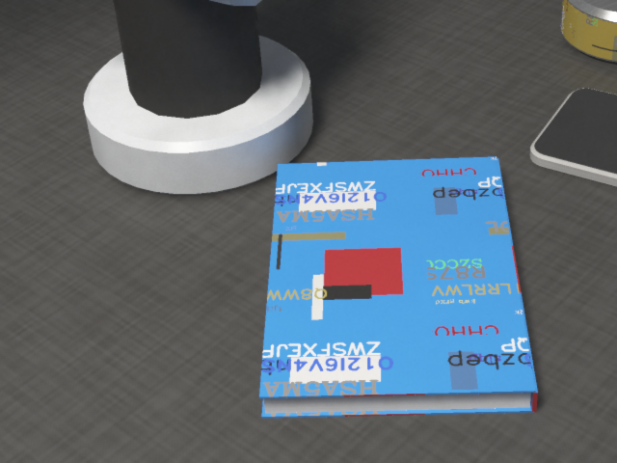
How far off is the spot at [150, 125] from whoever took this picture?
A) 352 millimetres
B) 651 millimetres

B

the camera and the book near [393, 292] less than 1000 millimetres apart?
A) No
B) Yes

B

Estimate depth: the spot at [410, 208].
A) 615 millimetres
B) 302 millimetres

A

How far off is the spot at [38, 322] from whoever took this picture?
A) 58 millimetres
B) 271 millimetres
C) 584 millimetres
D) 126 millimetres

C

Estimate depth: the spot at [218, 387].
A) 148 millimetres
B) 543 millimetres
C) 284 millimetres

B

